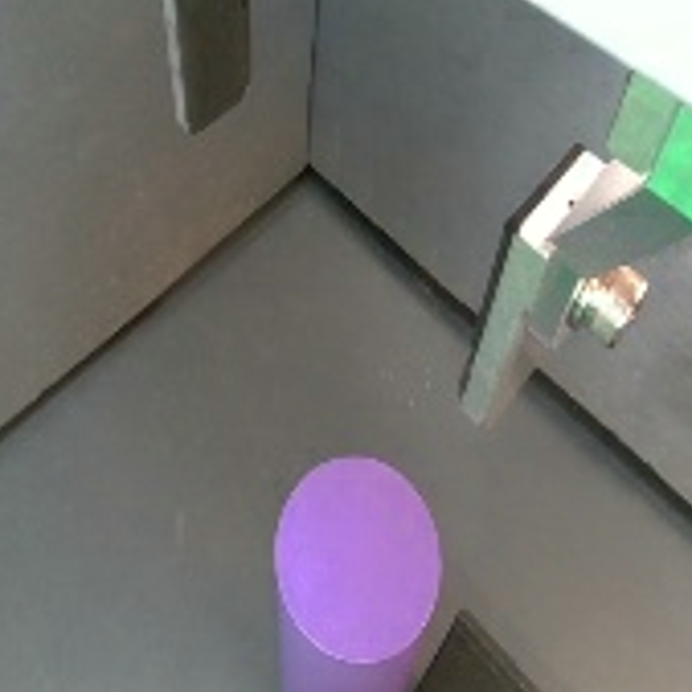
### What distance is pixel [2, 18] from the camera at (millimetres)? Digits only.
293

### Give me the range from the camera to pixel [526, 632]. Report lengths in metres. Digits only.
0.288

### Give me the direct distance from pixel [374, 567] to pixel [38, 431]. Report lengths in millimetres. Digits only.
207

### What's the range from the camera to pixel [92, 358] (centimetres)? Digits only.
33.8

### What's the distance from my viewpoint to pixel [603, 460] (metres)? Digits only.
0.333

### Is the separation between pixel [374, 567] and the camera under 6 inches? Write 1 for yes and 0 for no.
0

